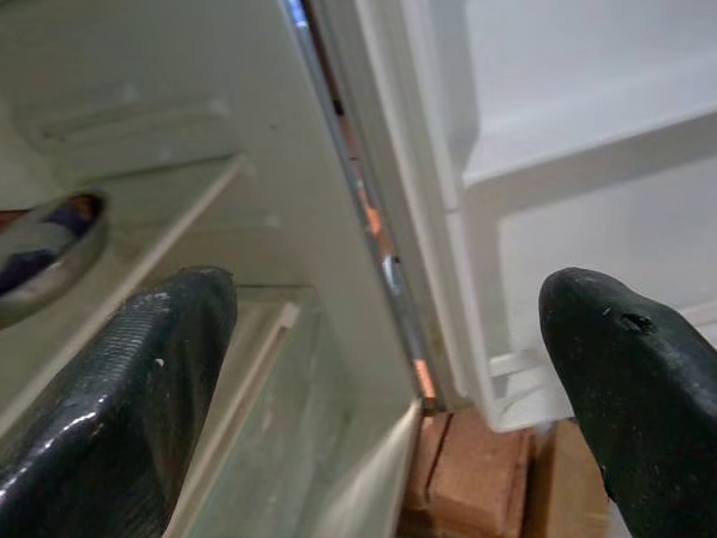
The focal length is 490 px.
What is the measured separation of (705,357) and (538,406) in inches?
21.56

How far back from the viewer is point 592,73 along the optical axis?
394mm

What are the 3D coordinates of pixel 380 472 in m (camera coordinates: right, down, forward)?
(0.027, 0.257, 0.614)

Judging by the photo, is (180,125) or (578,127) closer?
(578,127)

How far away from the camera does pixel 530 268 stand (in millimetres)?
527

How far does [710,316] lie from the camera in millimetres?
534

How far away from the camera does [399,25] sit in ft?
0.967

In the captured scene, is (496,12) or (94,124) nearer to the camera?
(496,12)

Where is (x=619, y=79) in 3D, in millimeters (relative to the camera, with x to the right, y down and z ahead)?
(215, -156, 397)

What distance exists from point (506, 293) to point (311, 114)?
297 millimetres

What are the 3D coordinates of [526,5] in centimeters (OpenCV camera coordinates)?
(12.7, -20.0, 36.3)

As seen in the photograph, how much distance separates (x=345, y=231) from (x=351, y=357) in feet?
0.680

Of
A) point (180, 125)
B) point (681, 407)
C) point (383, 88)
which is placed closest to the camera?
point (681, 407)

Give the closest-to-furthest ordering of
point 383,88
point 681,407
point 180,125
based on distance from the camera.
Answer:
1. point 681,407
2. point 383,88
3. point 180,125

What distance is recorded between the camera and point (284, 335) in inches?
20.04

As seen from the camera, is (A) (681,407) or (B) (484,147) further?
(B) (484,147)

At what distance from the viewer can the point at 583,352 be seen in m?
0.085

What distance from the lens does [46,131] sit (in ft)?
1.640

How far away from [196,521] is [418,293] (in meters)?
0.299

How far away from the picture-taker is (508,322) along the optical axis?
583 mm

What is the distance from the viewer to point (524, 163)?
368mm

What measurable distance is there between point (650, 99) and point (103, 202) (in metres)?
0.446
